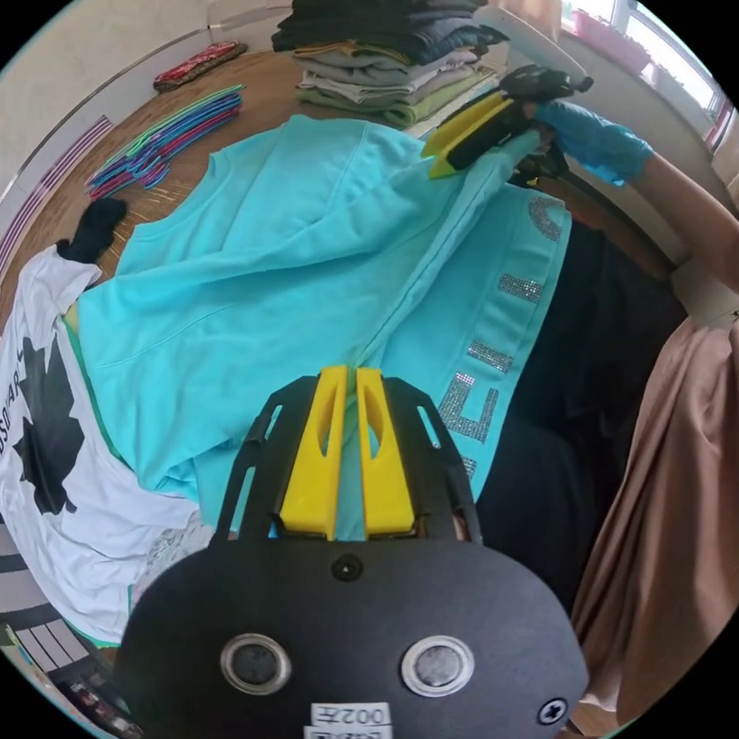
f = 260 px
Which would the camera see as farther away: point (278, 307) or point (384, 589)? point (278, 307)
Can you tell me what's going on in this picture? Two yellow-and-black grippers, one held by a person in a blue glove, are handling a turquoise garment on a surface covered with other clothes, with a folded stack behind.
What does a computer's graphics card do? It processes and produces the images shown on the screen.
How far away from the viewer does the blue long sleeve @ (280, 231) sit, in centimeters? 26.4
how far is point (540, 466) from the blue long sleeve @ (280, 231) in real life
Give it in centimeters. 35.2
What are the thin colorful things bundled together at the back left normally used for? They look like clothes hangers, which are used for hanging up garments.
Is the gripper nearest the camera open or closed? It is closed or very nearly so, with its yellow jaws close together on the fabric.
